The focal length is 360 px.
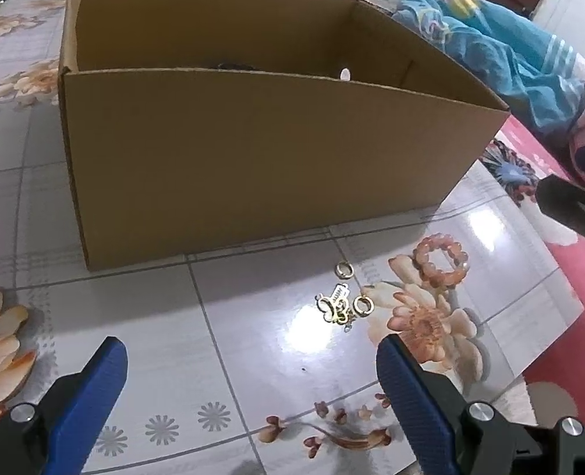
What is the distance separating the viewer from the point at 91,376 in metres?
0.081

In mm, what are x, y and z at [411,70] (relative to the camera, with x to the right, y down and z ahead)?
(118, -160, 307)

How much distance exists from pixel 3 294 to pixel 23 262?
0.075ft

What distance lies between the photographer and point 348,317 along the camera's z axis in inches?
8.13

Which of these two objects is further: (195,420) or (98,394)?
(195,420)

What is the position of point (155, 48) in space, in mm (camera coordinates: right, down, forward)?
(-121, -176, 278)

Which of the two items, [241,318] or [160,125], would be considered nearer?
[160,125]

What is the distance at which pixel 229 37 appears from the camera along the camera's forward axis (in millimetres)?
308

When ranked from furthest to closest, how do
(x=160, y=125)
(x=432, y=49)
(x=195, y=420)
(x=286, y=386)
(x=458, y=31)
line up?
1. (x=458, y=31)
2. (x=432, y=49)
3. (x=286, y=386)
4. (x=195, y=420)
5. (x=160, y=125)

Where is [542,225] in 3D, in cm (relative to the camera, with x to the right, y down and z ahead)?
(29.6, -1.6, 34.4)

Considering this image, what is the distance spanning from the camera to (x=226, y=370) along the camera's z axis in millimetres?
162

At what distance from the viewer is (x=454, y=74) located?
0.270 metres

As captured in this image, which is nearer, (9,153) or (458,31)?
(9,153)

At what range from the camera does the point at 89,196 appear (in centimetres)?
12.7

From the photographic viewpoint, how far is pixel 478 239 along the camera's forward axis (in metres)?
0.301

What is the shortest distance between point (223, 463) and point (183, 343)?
0.203 feet

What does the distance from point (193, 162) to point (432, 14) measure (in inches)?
32.19

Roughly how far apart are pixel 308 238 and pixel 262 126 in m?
0.107

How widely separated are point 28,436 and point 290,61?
15.60 inches

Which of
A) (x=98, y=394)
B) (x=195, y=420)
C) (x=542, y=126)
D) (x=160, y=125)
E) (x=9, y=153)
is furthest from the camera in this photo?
(x=542, y=126)

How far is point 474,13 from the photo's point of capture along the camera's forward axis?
69.4 cm

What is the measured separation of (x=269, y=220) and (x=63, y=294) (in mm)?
121

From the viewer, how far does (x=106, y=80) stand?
0.304 ft
